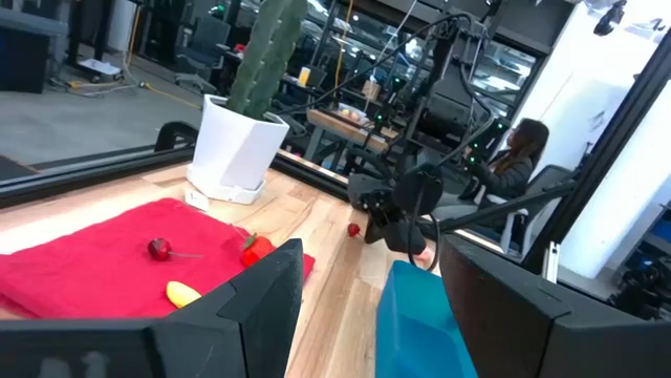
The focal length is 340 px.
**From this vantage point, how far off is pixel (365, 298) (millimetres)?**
about 455mm

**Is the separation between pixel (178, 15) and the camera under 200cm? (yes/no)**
no

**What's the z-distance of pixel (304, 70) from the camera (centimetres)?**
about 407.5cm

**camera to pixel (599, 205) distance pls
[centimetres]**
about 360.0cm

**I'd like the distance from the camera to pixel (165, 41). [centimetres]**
about 474.1cm

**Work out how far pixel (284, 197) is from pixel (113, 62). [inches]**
about 168.5in

